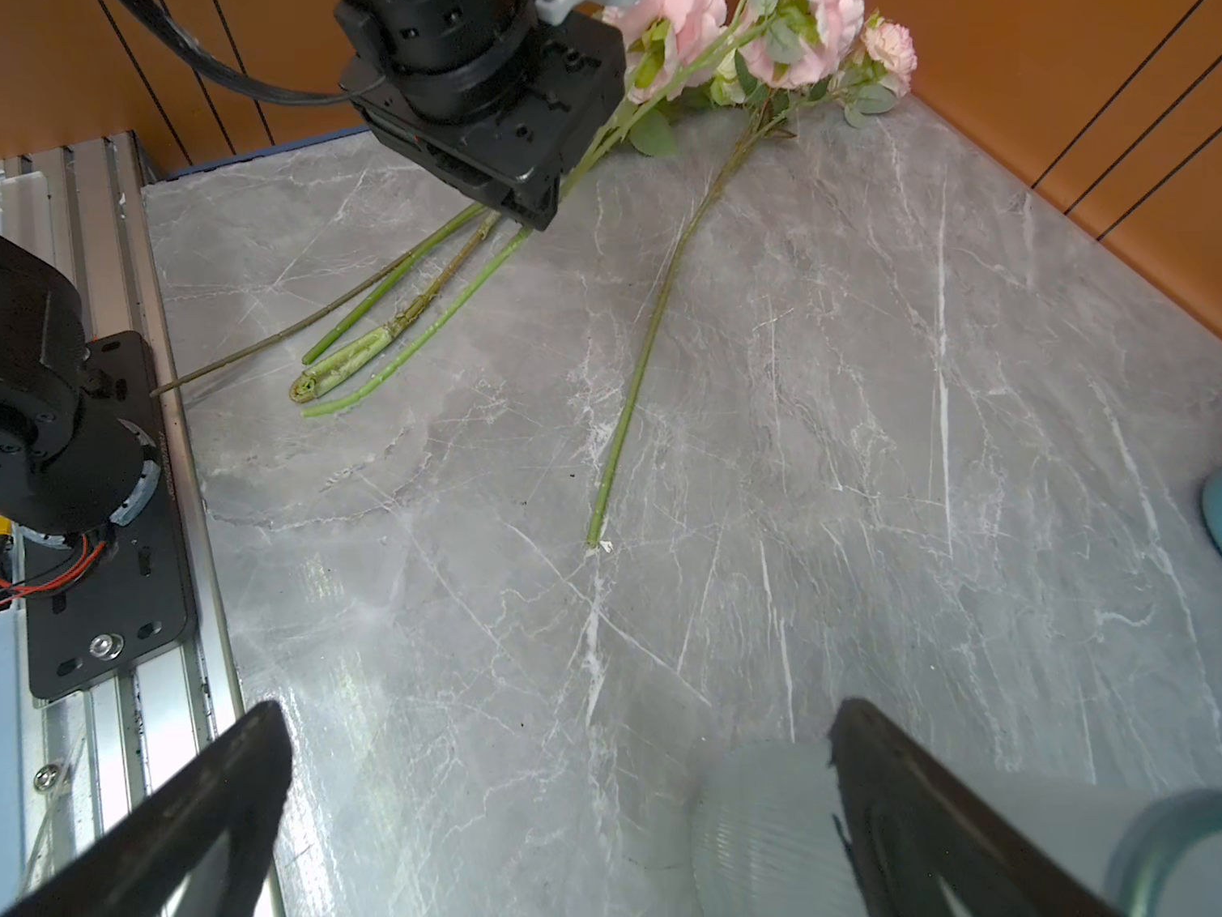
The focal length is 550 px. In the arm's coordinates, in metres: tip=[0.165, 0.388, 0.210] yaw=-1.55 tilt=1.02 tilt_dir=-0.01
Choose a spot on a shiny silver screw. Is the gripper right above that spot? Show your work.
Shiny silver screw: pixel (107, 645)
Spot straight below the gripper: (534, 758)
Gap right in the picture ~ -0.208 m
Gap up in the picture ~ 0.046 m
Picture right, in the arm's axes = (cos(yaw), sin(yaw)) = (cos(-1.55), sin(-1.55)) = (0.021, -1.000)
Picture up, in the arm's axes = (-sin(yaw), cos(yaw)) = (1.000, 0.021)
Move = gap right * picture right + gap up * picture up = -0.208 * (0.021, -1.000) + 0.046 * (1.000, 0.021) = (0.042, 0.209) m
Target = tip + move = (0.165, 0.388) + (0.042, 0.209) = (0.207, 0.597) m
Length of the move = sqrt(0.042**2 + 0.209**2) = 0.213 m
Lined up (within 0.02 m)? 0.213 >= 0.02, so no
